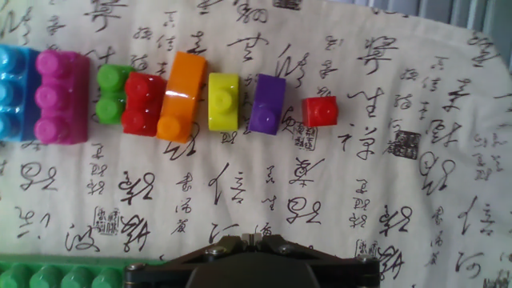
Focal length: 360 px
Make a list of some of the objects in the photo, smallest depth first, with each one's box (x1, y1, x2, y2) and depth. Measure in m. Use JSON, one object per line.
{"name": "red toy block", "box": [121, 72, 166, 137], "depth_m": 0.349}
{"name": "purple toy block", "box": [34, 50, 90, 145], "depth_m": 0.353}
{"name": "yellow toy block", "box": [208, 73, 238, 131], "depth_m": 0.358}
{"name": "blue toy block", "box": [0, 45, 41, 142], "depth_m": 0.362}
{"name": "red toy block", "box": [302, 96, 338, 127], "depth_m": 0.364}
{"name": "green toy block", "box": [96, 64, 135, 124], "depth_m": 0.364}
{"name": "orange toy block", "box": [157, 51, 207, 143], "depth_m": 0.370}
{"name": "green toy block", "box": [0, 254, 148, 288], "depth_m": 0.372}
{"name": "purple toy block", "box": [248, 74, 286, 135], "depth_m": 0.382}

